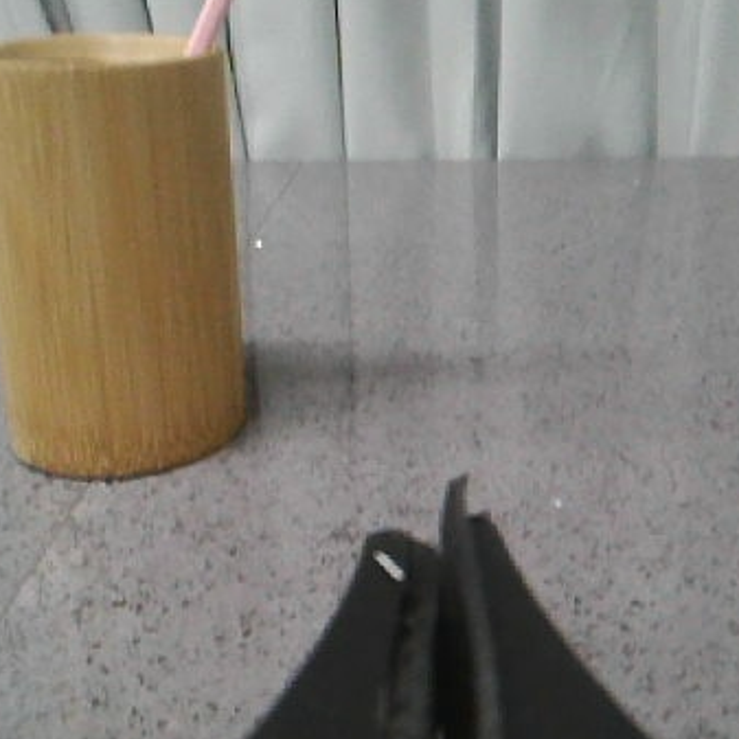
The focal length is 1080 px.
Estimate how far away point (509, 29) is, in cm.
73.6
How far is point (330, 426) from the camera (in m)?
0.383
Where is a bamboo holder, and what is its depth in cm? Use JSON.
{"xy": [97, 134], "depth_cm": 31.3}
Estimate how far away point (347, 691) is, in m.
0.081
